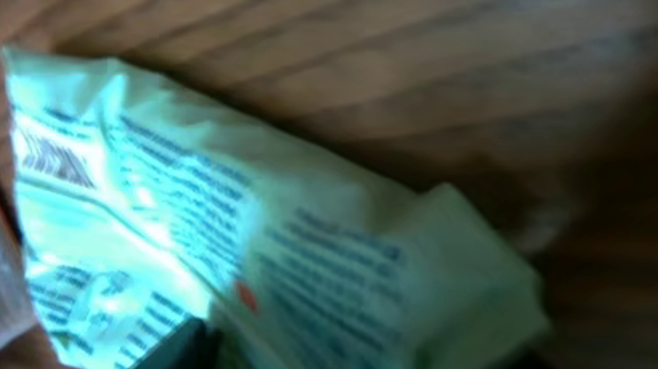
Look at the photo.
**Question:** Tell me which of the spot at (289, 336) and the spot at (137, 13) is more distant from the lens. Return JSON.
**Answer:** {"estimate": "spot at (137, 13)"}

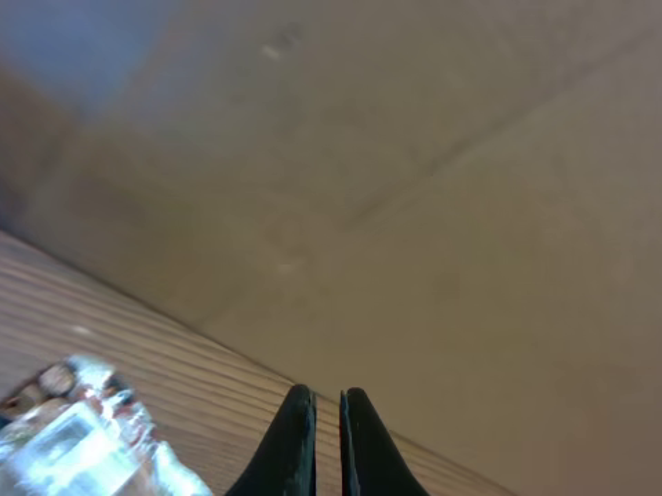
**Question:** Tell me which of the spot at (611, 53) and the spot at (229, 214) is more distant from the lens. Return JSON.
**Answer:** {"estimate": "spot at (229, 214)"}

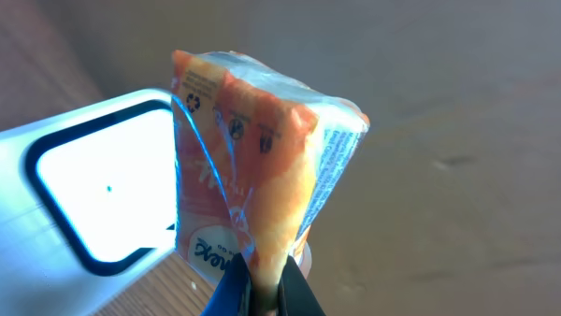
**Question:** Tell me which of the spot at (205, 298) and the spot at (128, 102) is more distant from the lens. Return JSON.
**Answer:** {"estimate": "spot at (205, 298)"}

